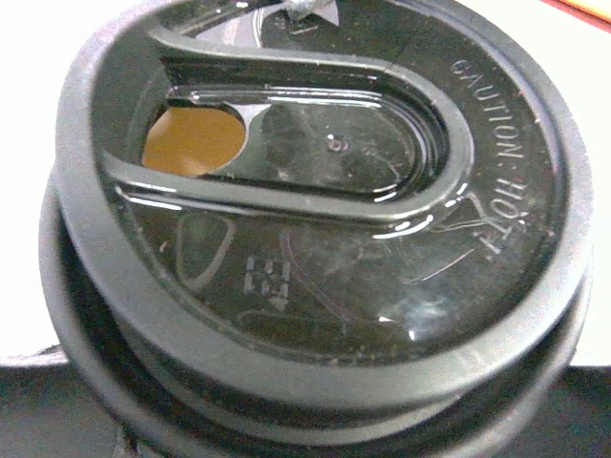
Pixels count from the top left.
nearer to lens (the spot at pixel (31, 232) / the spot at pixel (402, 214))	The spot at pixel (402, 214)
viewer distance to the spot at pixel (214, 89)	0.072 m
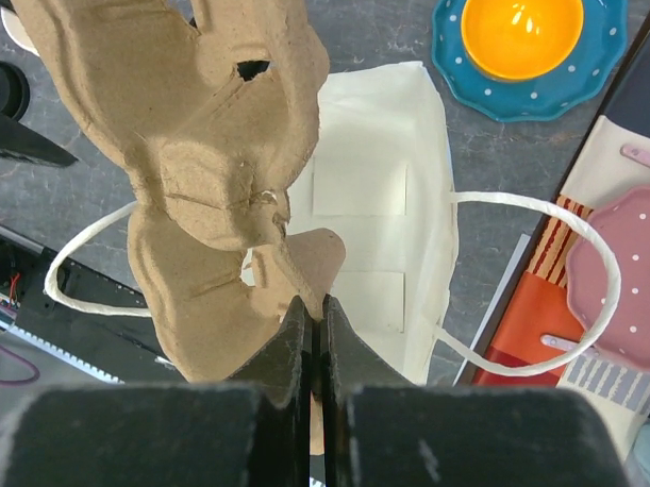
viewer distance to the spot at pixel (549, 228)	0.455 m
